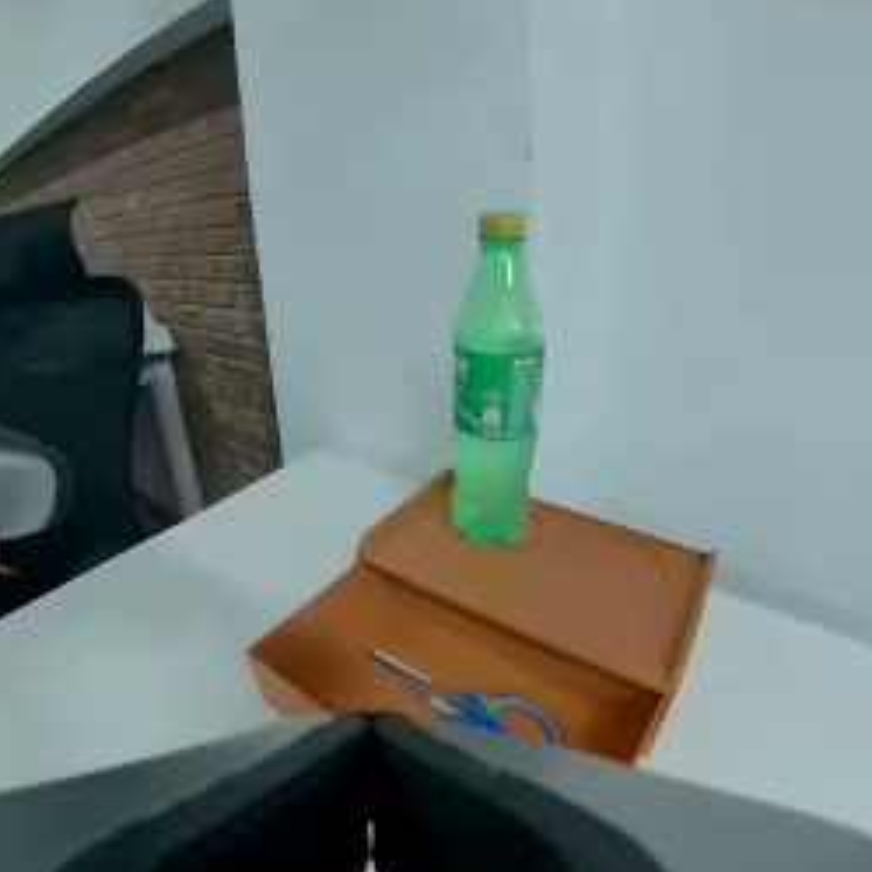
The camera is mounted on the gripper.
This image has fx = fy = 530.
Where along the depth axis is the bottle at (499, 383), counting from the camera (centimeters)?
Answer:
The depth is 32.9 centimeters.
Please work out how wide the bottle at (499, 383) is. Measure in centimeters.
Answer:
About 5.7 centimeters.
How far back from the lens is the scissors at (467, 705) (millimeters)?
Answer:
334 millimeters.
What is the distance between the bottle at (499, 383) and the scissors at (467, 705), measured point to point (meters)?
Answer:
Looks like 0.215 meters.
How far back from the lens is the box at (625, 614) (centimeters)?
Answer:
Around 32.5 centimeters.
